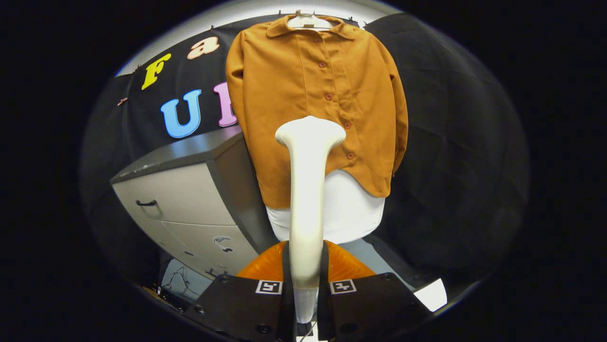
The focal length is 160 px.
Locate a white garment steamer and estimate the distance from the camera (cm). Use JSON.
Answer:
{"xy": [307, 190], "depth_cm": 13.2}

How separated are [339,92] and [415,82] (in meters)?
0.608

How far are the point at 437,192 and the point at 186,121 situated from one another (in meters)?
1.473

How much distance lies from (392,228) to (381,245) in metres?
0.250

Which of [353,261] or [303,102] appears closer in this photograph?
[353,261]

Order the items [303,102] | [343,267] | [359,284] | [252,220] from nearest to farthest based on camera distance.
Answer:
[359,284], [343,267], [303,102], [252,220]

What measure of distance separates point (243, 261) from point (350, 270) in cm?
47.2

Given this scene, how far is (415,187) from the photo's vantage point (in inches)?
27.14

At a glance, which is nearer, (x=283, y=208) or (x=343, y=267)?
(x=343, y=267)

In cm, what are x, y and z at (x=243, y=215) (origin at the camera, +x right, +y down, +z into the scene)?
(-13.8, 9.7, 31.4)

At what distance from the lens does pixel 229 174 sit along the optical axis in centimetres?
26.6

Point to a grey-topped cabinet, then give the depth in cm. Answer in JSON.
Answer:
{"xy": [190, 199], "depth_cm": 25.4}

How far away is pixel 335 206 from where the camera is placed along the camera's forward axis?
1.405 feet

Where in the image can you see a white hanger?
[308, 21]

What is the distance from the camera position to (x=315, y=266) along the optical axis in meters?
0.109

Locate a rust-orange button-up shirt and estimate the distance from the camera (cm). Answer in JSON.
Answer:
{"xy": [293, 99], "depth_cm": 30.9}

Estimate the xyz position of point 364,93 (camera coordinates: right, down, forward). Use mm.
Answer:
(143, -236, 308)

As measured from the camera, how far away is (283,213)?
0.416 metres

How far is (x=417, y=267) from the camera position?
25.19 inches

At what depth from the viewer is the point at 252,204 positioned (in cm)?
36.8

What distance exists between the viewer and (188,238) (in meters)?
0.340
